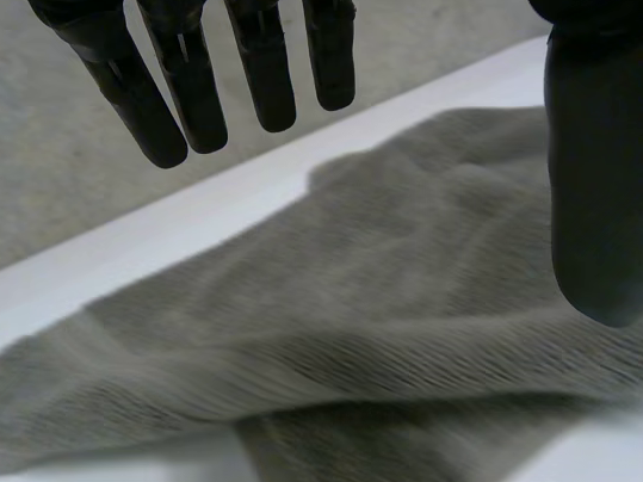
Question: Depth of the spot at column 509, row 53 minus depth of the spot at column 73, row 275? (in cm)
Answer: Estimated 32.6 cm.

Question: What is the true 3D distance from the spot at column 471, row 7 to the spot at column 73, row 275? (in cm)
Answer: They're about 77.6 cm apart.

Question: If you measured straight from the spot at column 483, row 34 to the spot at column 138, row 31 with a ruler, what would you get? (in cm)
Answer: I get 60.4 cm.

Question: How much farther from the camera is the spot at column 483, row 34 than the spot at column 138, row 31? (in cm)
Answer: The gap is 24.9 cm.

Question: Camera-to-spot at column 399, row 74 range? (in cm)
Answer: 80.6 cm or so.

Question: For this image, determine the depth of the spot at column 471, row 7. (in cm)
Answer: 83.2 cm or so.

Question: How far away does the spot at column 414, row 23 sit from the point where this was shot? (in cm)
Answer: The depth is 79.0 cm.

